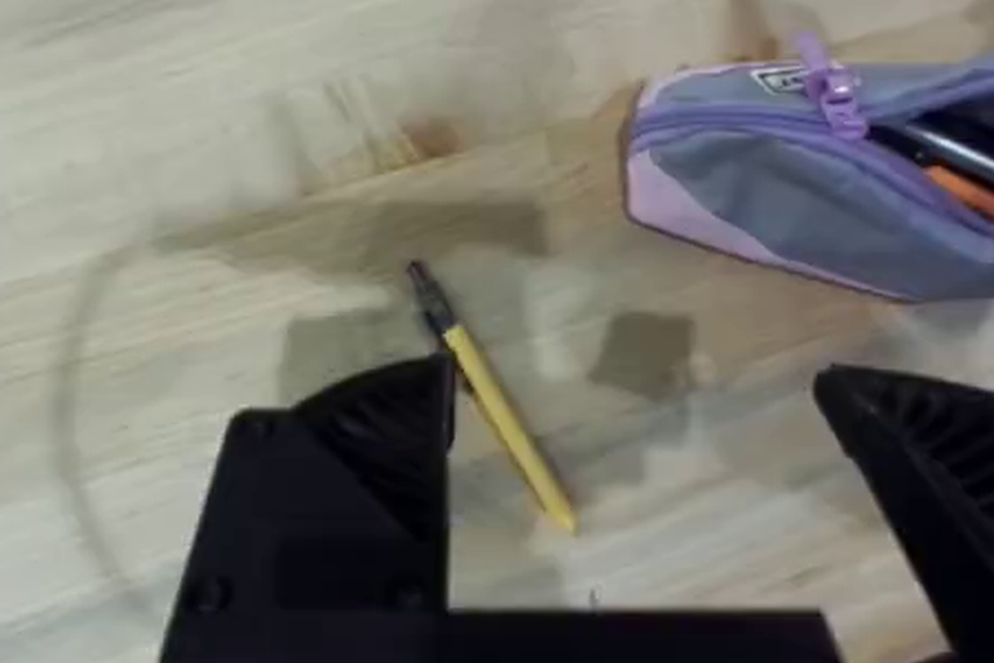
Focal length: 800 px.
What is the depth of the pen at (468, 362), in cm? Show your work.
Physical size ~ 14.6 cm
Edges: (409, 263), (569, 530)
Size in the image = sqrt((569 - 409)**2 + (530 - 263)**2) = 311 px
Distance from the camera = focal length * physical size / size in the image = 800 * 14.6 / 311 = 37.6 cm
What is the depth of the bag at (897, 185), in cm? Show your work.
Physical size ~ 9.7 cm
Edges: (892, 296), (903, 64)
Size in the image = sqrt((903 - 892)**2 + (296 - 64)**2) = 232 px
Distance from the camera = focal length * physical size / size in the image = 800 * 9.7 / 232 = 33.4 cm
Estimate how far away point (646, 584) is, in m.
0.392
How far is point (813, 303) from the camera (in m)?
0.402
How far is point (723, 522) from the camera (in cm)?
39.8
